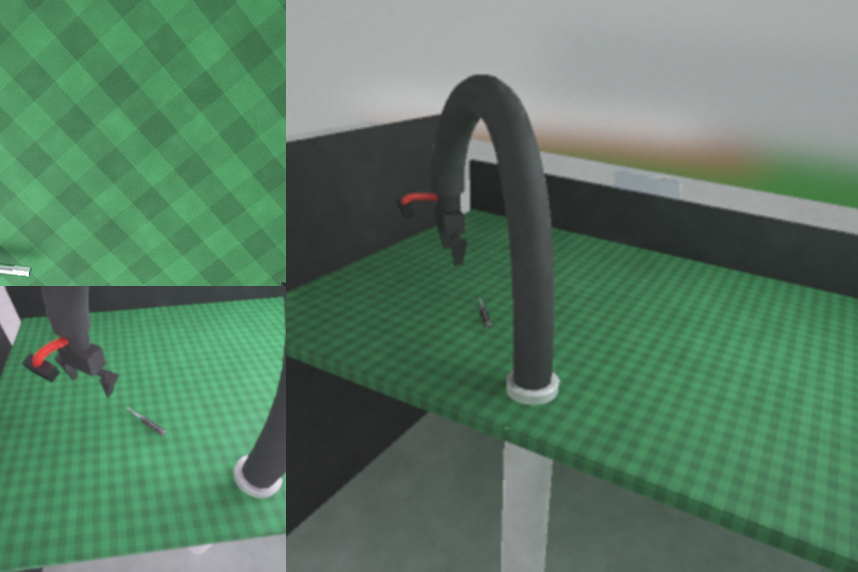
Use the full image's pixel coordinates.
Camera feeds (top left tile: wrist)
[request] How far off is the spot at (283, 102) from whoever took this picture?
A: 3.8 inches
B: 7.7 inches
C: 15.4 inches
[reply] B
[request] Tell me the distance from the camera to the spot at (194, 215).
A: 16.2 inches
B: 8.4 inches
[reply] B
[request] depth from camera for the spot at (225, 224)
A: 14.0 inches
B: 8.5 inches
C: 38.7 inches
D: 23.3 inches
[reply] B
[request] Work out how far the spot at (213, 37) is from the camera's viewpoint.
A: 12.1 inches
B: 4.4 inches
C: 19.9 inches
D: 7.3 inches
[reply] D
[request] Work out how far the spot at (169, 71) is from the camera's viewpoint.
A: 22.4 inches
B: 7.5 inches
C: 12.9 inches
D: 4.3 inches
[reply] B
